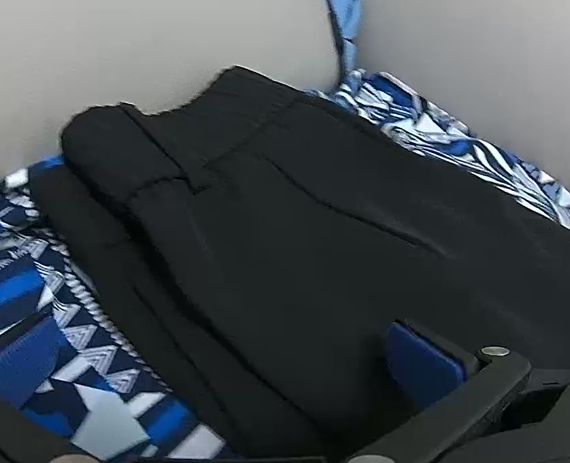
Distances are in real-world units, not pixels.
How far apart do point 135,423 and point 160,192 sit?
0.081m

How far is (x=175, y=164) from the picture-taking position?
7.38 inches

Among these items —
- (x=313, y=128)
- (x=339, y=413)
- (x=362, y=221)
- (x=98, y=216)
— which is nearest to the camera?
(x=339, y=413)

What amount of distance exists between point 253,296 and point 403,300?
0.174 feet

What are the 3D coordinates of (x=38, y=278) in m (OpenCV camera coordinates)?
(-0.085, 0.017, 0.161)

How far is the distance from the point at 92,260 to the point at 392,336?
0.100m

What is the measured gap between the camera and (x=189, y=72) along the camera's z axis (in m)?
0.266

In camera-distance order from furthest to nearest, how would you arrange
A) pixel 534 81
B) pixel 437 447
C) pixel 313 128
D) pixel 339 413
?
pixel 534 81, pixel 313 128, pixel 339 413, pixel 437 447

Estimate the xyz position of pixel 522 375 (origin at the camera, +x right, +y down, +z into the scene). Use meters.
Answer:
(0.046, 0.028, 0.087)

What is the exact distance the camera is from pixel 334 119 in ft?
0.840

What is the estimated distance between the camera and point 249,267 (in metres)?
0.165

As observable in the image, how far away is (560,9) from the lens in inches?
16.39

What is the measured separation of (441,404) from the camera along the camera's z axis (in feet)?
0.263

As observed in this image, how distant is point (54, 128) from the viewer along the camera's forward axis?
0.624 feet

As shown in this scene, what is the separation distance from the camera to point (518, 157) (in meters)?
0.456

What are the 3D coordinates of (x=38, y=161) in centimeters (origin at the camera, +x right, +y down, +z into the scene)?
(-9.8, -2.7, 18.4)

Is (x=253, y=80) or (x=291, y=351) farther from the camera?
(x=253, y=80)

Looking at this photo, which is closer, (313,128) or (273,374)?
(273,374)

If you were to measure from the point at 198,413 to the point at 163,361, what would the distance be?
0.065 feet

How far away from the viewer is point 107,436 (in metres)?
0.123

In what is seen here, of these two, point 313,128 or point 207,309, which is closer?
point 207,309

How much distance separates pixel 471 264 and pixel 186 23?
7.90 inches

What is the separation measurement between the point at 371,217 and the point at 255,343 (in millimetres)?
82
